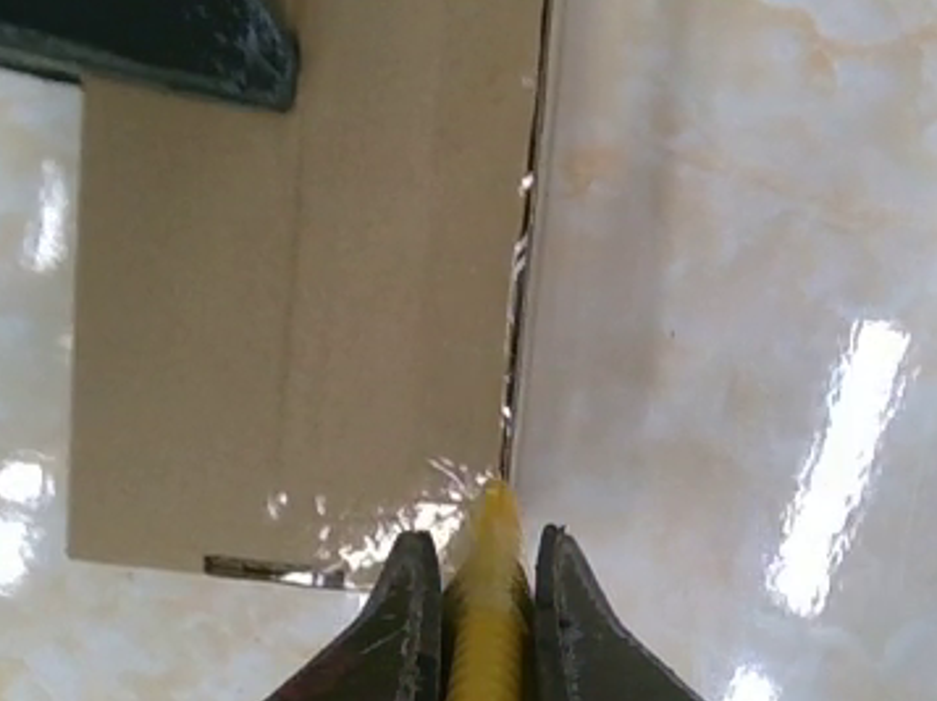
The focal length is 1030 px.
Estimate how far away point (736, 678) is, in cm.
26.8
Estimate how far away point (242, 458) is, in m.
0.21
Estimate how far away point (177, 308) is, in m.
0.21
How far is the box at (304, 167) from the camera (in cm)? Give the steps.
True size ~ 8.9 cm
Endpoints: (84, 147), (528, 189)
Size in the image = sqrt((528 - 84)**2 + (189 - 147)**2) = 446 px
Depth = focal length * true size / size in the image = 1030 * 8.9 / 446 = 20.6 cm
